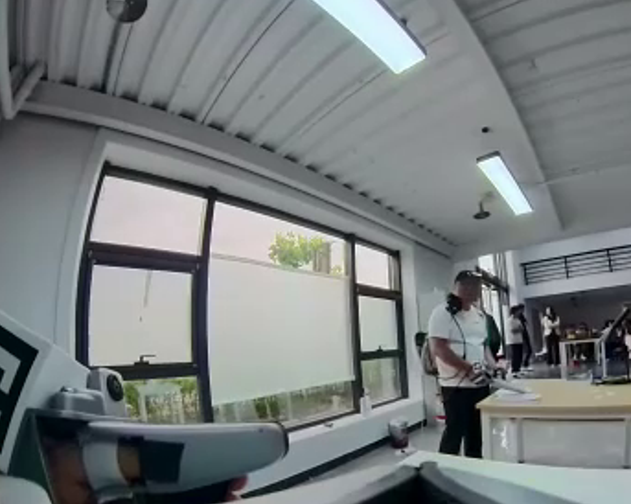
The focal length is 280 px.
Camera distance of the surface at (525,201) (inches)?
90.0

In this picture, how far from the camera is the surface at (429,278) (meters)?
3.921

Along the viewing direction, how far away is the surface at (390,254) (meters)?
4.013

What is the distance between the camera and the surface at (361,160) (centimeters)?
270.7

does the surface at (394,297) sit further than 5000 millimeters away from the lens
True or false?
False.

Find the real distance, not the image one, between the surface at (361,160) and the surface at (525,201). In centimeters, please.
166.9

